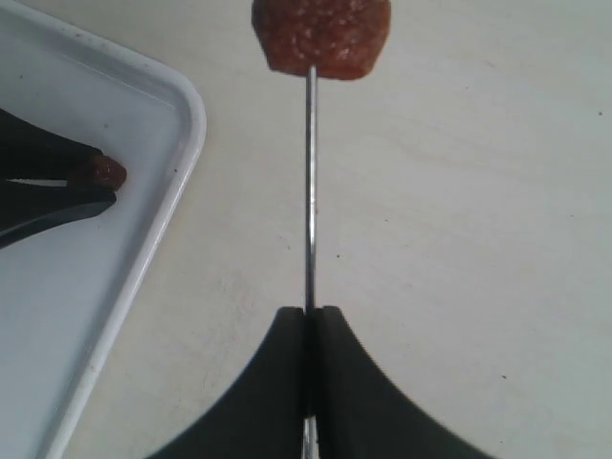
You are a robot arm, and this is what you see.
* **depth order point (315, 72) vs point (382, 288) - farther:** point (382, 288)
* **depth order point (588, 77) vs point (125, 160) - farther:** point (125, 160)
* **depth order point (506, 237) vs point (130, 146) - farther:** point (130, 146)
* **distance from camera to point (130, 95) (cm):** 23.5
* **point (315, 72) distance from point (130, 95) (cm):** 16.4
